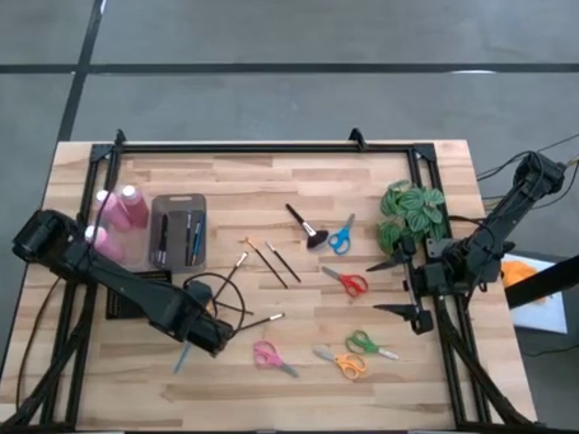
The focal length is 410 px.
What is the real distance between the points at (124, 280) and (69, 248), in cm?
10.1
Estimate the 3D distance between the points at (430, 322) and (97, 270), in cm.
59.6
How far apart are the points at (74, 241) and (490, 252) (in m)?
0.72
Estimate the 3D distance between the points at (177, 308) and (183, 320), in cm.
4.6
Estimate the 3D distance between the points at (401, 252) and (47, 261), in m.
0.64
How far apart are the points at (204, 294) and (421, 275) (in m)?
0.44
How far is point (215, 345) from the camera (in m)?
0.74
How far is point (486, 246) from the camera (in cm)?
80.5
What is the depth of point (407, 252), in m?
0.79
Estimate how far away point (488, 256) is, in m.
0.72
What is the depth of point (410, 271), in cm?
80.4
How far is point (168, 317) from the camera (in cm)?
70.0
